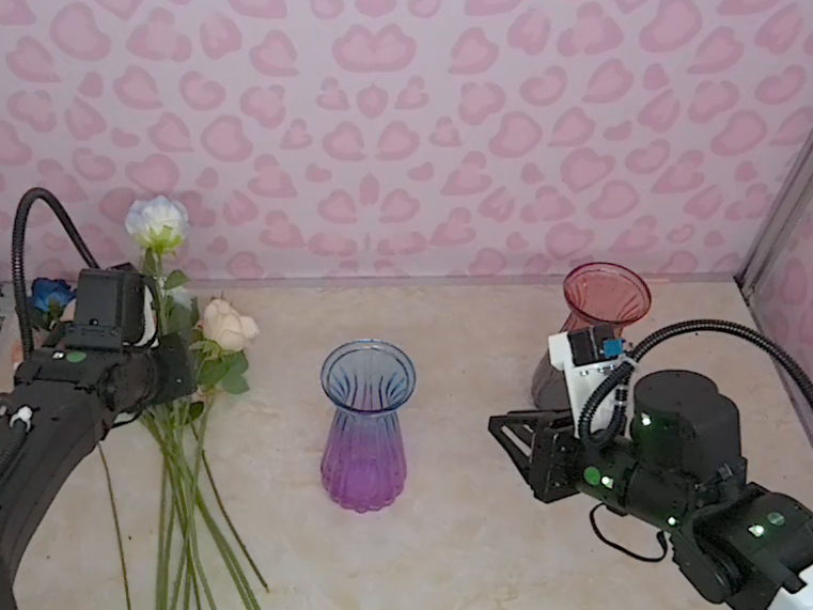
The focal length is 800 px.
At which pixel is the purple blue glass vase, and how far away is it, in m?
(368, 384), 0.895 m
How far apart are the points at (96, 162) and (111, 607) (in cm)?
58.7
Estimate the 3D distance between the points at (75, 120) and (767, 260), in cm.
102.1
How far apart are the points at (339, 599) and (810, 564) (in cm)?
51.8
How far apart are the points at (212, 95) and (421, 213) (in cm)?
34.4
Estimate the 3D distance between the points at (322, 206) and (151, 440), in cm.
41.3
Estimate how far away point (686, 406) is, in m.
0.560
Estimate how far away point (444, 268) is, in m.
1.261
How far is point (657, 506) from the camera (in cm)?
60.5
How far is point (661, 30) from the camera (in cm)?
96.5
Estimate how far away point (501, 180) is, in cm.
112.7
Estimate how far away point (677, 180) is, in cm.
112.8
